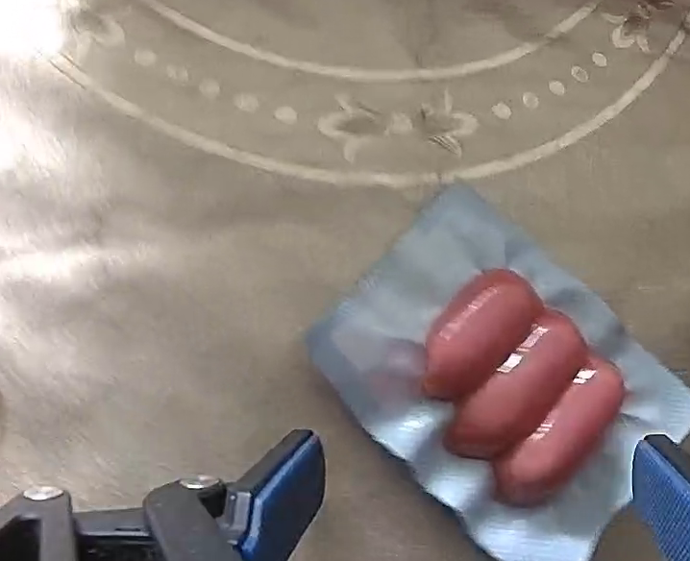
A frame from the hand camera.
What is the depth value of point 238,295?
a) 17cm
b) 25cm
Answer: a
What is the depth value of point 46,441?
a) 15cm
b) 10cm
c) 23cm
d) 35cm
Answer: a
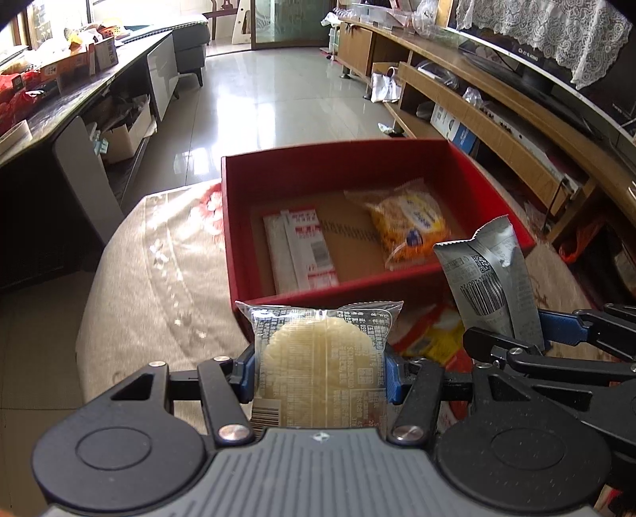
What is the depth value of point 378,205?
a) 14cm
b) 20cm
c) 30cm
Answer: c
What is the depth value of point 375,265?
a) 29cm
b) 60cm
Answer: a
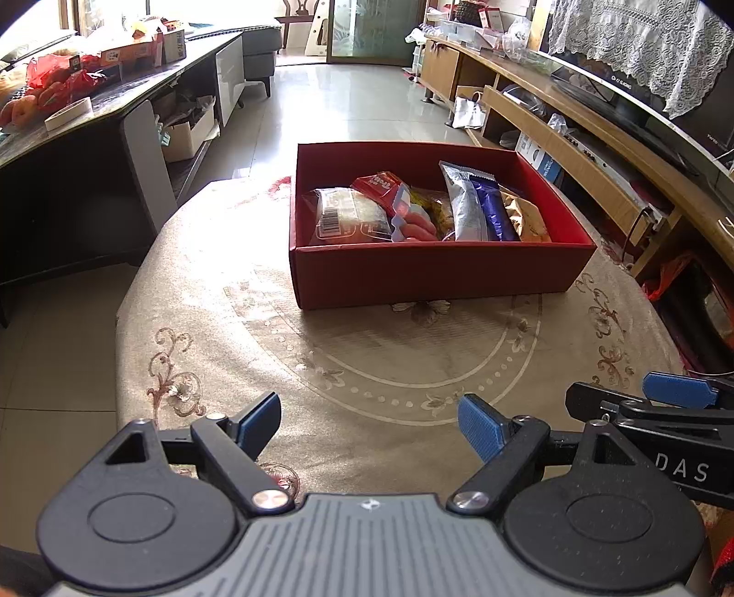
What is the depth value of point 476,118?
a) 195cm
b) 48cm
c) 394cm
d) 96cm
Answer: d
What is the depth value of point 316,333?
a) 27cm
b) 38cm
Answer: a
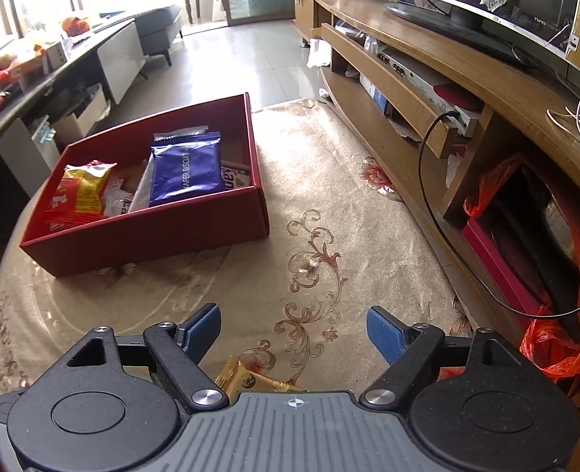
What is the depth value of point 316,152?
a) 65cm
b) 35cm
c) 19cm
Answer: b
What is the depth value of point 374,224?
a) 46cm
b) 29cm
Answer: b
